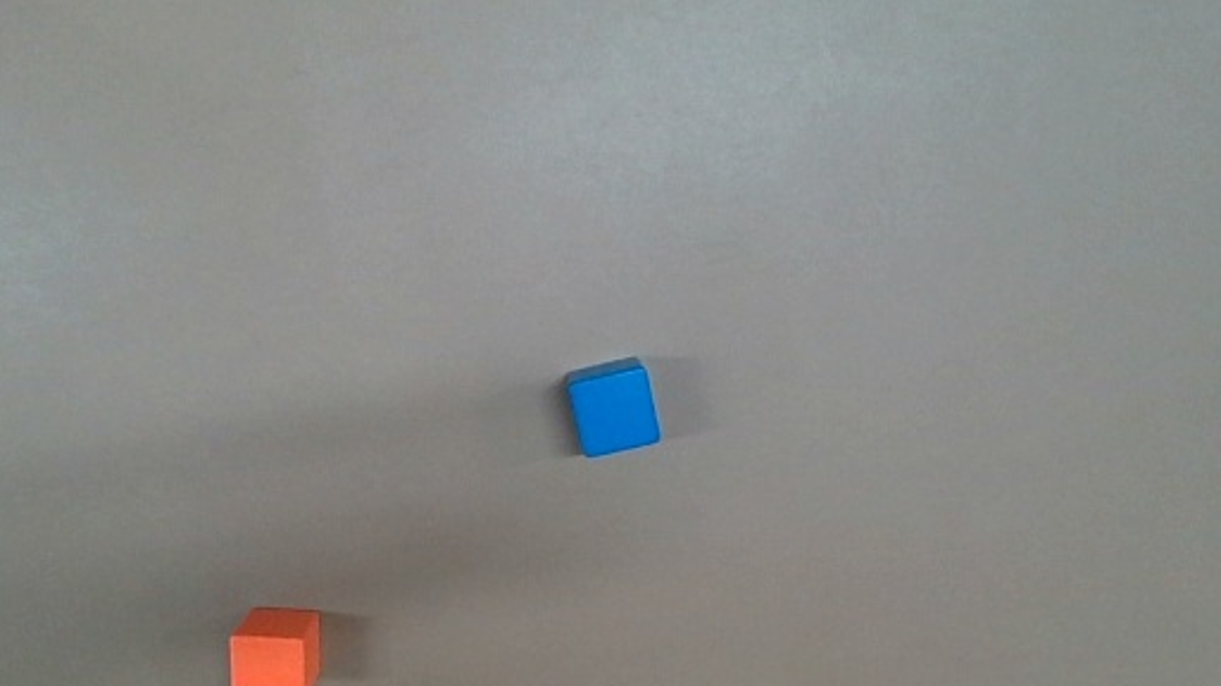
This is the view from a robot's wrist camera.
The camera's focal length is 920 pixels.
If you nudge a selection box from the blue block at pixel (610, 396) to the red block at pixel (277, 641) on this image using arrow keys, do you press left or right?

left

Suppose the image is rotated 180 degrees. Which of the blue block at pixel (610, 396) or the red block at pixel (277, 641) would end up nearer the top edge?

the red block

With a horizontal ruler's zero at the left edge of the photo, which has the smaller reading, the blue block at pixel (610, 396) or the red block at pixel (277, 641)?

the red block

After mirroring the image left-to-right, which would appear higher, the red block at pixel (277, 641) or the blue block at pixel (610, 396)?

the blue block

